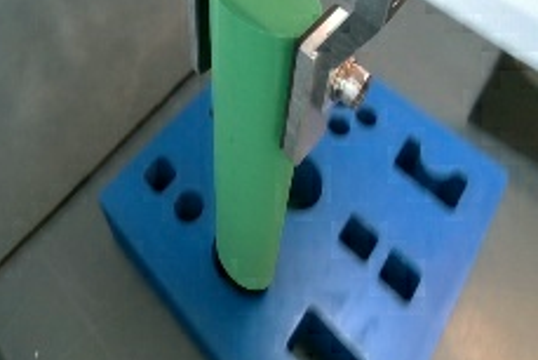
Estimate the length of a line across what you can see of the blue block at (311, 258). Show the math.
True span ~ 23.3 cm
Edge pixels: (213, 357), (442, 127)
Apparent span = sqrt((442 - 213)**2 + (357 - 127)**2) = 325 px
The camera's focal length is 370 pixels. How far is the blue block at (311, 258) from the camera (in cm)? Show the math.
Distance = focal length * true span / apparent span = 370 * 23.3 / 325 = 26.5 cm
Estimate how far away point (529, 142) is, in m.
0.34
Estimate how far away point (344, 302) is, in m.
0.24
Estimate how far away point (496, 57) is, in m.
0.42
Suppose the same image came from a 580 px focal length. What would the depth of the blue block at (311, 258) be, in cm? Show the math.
Distance = focal length * true span / apparent span = 580 * 23.3 / 325 = 41.6 cm
